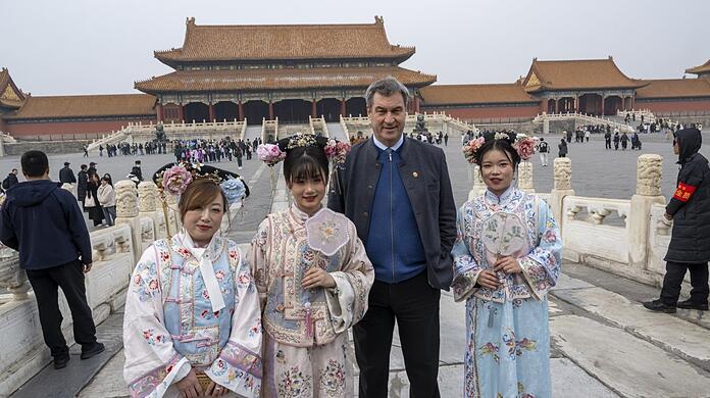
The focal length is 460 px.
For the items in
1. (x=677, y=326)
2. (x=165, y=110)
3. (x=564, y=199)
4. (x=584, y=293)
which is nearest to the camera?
(x=677, y=326)

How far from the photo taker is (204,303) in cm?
202

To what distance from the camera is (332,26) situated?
141ft

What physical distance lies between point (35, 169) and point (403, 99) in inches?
109

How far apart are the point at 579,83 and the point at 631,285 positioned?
1692 inches

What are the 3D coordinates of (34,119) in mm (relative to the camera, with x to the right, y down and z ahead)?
(-25528, -6291, 36500)

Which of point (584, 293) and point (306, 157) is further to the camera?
point (584, 293)

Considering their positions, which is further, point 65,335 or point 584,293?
point 584,293

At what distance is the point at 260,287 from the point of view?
7.04 feet

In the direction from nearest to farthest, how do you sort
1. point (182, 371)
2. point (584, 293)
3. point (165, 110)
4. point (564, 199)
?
point (182, 371), point (584, 293), point (564, 199), point (165, 110)

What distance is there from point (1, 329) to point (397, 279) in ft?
8.89

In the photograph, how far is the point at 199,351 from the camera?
201cm

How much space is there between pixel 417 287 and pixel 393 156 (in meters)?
0.67

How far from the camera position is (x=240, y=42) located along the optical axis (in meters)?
40.7

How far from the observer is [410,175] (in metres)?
2.29

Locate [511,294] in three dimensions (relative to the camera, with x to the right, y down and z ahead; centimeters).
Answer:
(80, 49, 235)

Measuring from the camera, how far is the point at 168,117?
37281 millimetres

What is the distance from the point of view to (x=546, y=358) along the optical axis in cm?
236

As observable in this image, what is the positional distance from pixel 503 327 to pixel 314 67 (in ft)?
132

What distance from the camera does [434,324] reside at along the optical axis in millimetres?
2363

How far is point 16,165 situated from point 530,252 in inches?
1135

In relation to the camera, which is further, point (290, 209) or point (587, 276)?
point (587, 276)

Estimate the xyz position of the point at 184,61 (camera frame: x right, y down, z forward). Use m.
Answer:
(-14.15, -11.37, 38.00)
